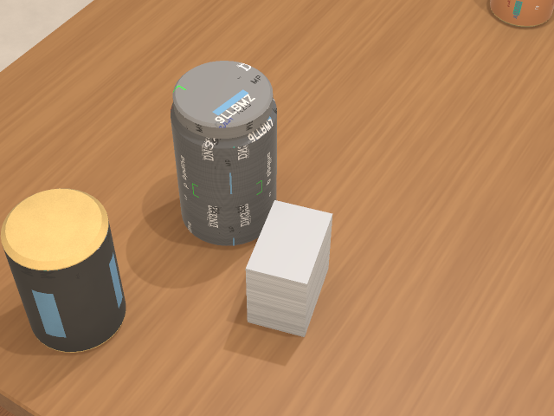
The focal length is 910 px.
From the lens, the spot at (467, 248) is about 75.6 centimeters away.
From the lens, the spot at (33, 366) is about 67.9 centimeters away.
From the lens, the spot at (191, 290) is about 72.6 centimeters away.
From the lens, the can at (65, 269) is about 60.9 centimeters away.
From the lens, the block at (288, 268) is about 65.5 centimeters away.
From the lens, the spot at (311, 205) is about 78.6 centimeters away.
